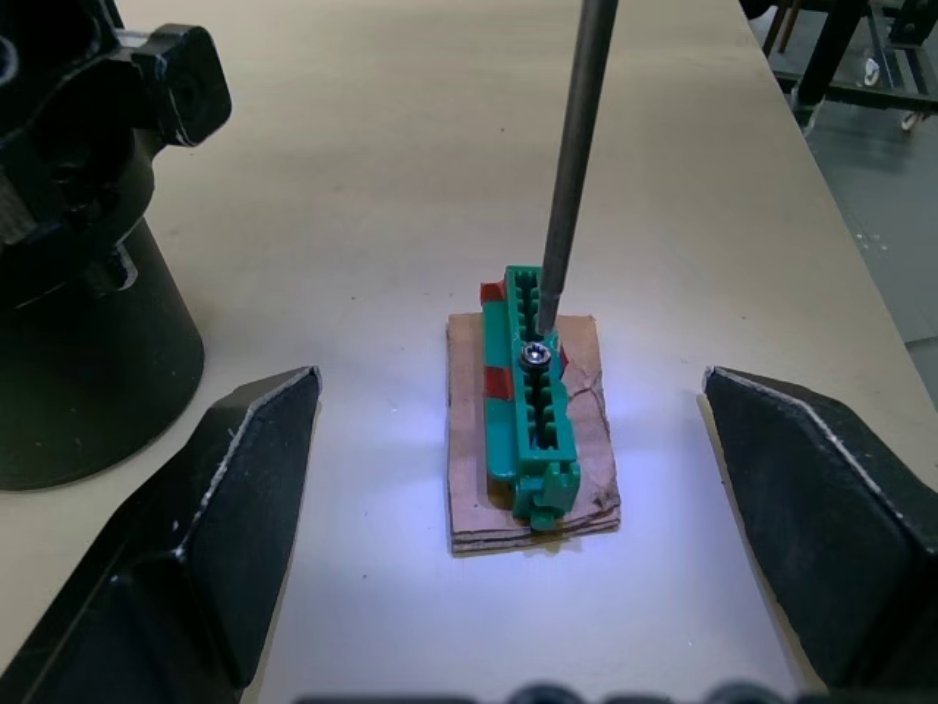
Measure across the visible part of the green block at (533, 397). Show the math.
Physical size ≈ 1.4 cm
Opposite edges: (483, 405), (566, 392)
Apparent size = sqrt((566 - 483)^2 + (405 - 392)^2) = 84 px
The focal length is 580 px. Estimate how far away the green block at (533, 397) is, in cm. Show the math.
Depth = focal length * physical size / apparent size = 580 * 1.4 / 84 = 9.7 cm
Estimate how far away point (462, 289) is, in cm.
12.8
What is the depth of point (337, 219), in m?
0.144
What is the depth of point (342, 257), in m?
0.133
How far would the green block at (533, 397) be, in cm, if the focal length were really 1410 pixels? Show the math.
Depth = focal length * physical size / apparent size = 1410 * 1.4 / 84 = 23.5 cm
